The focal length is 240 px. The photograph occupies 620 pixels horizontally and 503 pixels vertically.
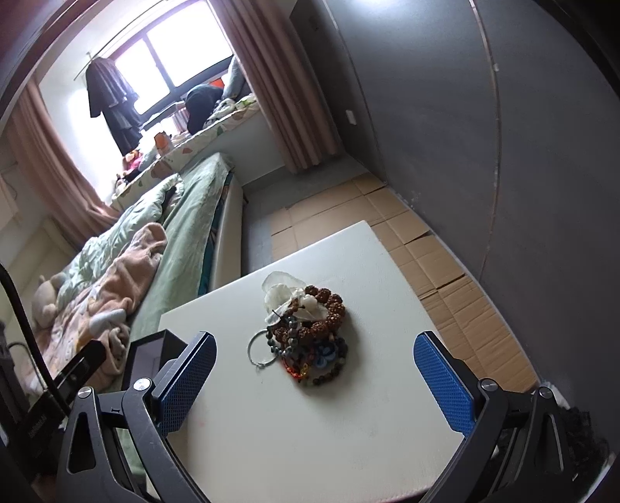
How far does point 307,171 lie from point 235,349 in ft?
5.311

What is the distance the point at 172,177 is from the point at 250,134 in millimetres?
719

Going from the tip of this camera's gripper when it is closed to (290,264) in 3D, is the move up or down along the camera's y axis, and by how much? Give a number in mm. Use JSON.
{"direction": "up", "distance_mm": 39}

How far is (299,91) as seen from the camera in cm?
124.8

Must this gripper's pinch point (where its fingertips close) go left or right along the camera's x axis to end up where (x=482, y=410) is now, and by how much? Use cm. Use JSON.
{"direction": "right", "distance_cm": 5.1}

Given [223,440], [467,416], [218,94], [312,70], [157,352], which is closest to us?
[467,416]

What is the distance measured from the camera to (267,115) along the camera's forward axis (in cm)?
128.4

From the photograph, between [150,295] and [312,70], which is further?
[312,70]

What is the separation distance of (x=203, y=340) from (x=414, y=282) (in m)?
0.774

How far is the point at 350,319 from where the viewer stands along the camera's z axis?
27.0 cm

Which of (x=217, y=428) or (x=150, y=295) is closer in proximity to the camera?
(x=217, y=428)

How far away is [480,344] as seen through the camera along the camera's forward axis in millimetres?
533

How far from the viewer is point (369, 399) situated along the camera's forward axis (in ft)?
0.661

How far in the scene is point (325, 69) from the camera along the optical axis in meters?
1.045

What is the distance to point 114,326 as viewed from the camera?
396 millimetres

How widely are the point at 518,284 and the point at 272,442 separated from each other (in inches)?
24.98

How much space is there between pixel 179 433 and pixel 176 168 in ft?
5.886

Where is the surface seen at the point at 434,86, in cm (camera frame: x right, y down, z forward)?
(30.8, -45.9, 41.9)

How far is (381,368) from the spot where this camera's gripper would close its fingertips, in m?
0.129

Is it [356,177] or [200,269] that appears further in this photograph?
[356,177]

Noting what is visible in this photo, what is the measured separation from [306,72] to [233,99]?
2.028 feet

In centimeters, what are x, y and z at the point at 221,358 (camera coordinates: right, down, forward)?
(-13.0, 13.0, 29.9)

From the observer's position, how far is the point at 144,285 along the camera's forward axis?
508mm

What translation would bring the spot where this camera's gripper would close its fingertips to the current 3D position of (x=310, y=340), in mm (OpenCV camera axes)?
(-4, 40, 110)

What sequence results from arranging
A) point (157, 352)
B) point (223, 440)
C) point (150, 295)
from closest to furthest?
1. point (223, 440)
2. point (157, 352)
3. point (150, 295)

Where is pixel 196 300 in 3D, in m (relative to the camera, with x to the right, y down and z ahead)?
(-0.219, 0.064, 0.407)

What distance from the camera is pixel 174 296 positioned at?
498mm
